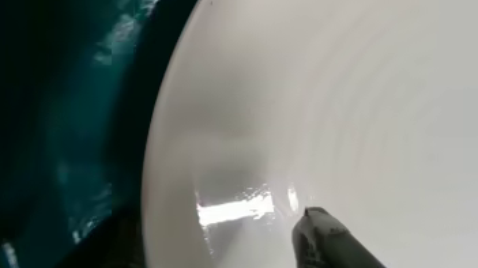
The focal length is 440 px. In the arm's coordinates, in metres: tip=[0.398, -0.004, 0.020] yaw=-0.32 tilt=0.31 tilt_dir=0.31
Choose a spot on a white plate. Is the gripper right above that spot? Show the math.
White plate: pixel (398, 56)
Spot straight below the gripper: (203, 194)
Gap right in the picture ≈ 0.051 m
Gap up in the picture ≈ 0.033 m
Picture right, in the arm's axes = (cos(yaw), sin(yaw)) = (cos(-0.32), sin(-0.32)) = (0.949, -0.315)
Picture up, in the arm's axes = (-sin(yaw), cos(yaw)) = (0.315, 0.949)
Move = gap right * picture right + gap up * picture up = 0.051 * (0.949, -0.315) + 0.033 * (0.315, 0.949) = (0.059, 0.015) m
New position = tip + move = (0.398, -0.004) + (0.059, 0.015) = (0.457, 0.011) m
Length of the move = sqrt(0.059^2 + 0.015^2) = 0.061 m
Lined up (within 0.02 m)? 0.061 >= 0.02, so no
